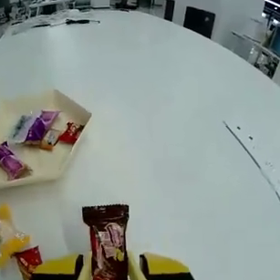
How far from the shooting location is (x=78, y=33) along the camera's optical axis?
0.770m

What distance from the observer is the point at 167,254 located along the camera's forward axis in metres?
0.190

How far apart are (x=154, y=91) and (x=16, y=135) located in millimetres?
300

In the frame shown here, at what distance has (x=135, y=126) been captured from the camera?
1.096ft

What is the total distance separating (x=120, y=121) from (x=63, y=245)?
0.224m

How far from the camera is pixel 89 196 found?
0.228 metres

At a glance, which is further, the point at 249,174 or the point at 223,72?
the point at 223,72

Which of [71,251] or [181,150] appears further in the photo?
[181,150]

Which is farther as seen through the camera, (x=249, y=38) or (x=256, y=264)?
(x=249, y=38)

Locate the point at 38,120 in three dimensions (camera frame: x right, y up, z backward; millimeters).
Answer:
(-160, 36, -277)

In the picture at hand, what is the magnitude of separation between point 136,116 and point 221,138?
16.7 centimetres

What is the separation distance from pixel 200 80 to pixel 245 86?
0.204 metres

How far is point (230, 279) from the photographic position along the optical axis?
6.76 inches

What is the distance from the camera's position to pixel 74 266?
0.075 meters

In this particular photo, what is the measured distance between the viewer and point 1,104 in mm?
295

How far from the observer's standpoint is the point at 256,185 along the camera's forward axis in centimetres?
28.1

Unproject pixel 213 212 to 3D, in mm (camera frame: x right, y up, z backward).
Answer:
(104, -95, -236)
